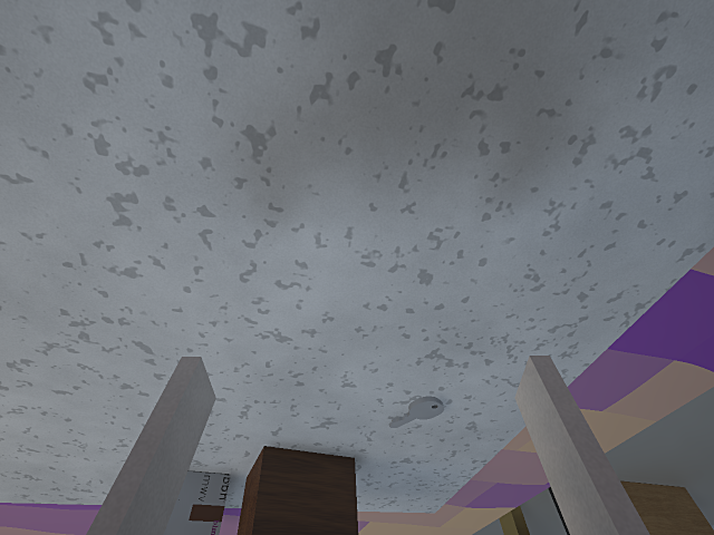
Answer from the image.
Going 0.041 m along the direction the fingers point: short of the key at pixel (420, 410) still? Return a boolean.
true
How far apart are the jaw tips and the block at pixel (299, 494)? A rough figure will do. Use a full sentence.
From the fingertips, the distance to the block at pixel (299, 494) comes to 0.20 m.
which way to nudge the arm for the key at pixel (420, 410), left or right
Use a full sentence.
To center on the key at pixel (420, 410), the arm must translate right.
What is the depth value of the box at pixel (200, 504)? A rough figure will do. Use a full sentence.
From the lens, the box at pixel (200, 504) is about 0.26 m away.
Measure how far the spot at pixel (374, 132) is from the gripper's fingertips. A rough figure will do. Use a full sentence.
Right now, the spot at pixel (374, 132) is 0.08 m from the gripper tips.
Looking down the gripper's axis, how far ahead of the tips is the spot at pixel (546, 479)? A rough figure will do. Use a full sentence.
Along the tool axis, the spot at pixel (546, 479) sits beyond the tool tip by 0.11 m.
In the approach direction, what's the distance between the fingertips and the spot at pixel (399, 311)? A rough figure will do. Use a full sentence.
Along the tool axis, the spot at pixel (399, 311) sits beyond the tool tip by 0.07 m.
